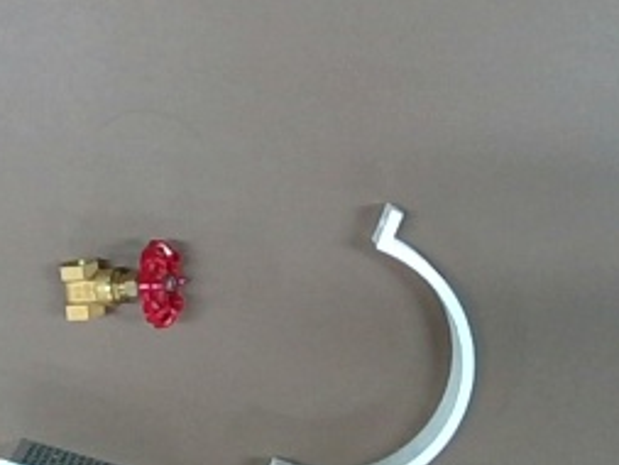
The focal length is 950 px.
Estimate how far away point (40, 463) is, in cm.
57.9
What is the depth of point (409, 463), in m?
0.569
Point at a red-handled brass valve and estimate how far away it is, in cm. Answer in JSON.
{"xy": [99, 285], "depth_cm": 57.1}
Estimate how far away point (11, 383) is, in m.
0.604
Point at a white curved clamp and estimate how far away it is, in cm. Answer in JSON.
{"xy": [419, 451], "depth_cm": 57.2}
